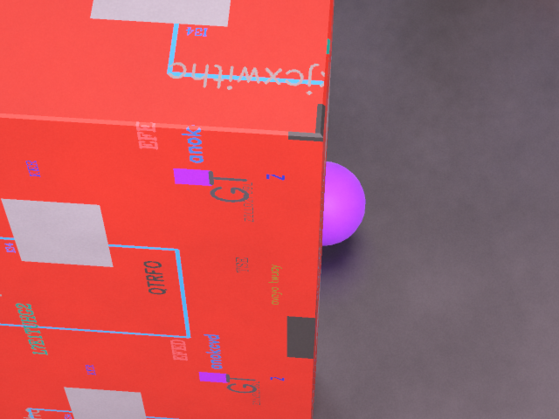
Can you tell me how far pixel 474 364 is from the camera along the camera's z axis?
2.120 feet

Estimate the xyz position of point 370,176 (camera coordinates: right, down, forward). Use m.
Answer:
(0.045, -0.016, 0.697)

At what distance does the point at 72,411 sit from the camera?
0.546 metres

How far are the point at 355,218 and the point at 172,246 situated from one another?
240mm

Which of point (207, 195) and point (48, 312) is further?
point (48, 312)

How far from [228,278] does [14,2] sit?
110 mm

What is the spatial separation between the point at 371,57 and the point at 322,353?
0.171 metres

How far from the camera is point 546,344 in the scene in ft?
2.136

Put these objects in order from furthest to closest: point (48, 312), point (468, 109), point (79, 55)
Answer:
point (468, 109), point (48, 312), point (79, 55)

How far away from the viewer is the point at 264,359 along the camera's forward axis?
490 millimetres

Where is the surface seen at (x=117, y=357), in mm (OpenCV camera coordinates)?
(-57, 52, 498)

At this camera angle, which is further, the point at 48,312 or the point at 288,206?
the point at 48,312

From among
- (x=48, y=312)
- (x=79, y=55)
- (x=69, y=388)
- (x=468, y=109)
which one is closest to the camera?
(x=79, y=55)

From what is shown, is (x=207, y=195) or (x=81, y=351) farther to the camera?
(x=81, y=351)

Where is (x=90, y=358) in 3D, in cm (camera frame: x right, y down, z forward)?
(-6.7, 5.3, 50.1)

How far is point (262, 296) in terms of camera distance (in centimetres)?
44.9

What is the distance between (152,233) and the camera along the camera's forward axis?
0.419 meters

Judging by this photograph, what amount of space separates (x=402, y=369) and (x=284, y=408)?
13.0 centimetres

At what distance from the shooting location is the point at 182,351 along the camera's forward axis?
1.607 ft

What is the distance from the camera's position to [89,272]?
0.444 m

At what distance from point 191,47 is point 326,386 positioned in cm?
29.0

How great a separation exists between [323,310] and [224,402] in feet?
0.466

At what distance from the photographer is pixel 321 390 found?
0.640 m
